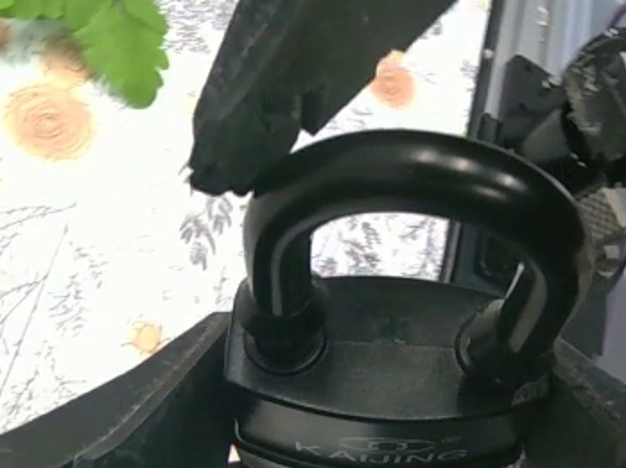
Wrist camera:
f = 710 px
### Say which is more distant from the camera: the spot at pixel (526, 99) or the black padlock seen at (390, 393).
the spot at pixel (526, 99)

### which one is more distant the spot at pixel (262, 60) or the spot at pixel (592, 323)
the spot at pixel (592, 323)

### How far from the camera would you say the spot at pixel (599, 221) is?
51.1cm

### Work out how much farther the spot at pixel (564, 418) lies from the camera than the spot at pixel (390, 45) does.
2.3cm

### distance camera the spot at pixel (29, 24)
38.2cm

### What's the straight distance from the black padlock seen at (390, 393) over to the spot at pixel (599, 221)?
45.3cm

